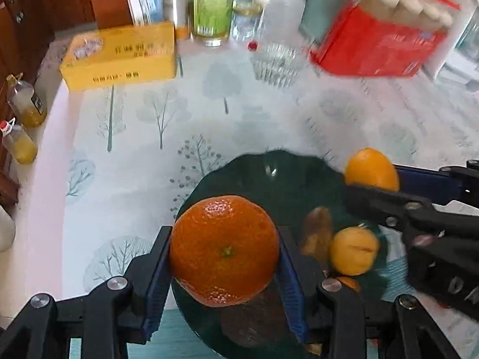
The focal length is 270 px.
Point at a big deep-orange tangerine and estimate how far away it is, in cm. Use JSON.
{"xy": [225, 243], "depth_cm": 9.4}
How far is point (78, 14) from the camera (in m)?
1.49
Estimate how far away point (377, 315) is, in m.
0.06
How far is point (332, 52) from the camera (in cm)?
39.1
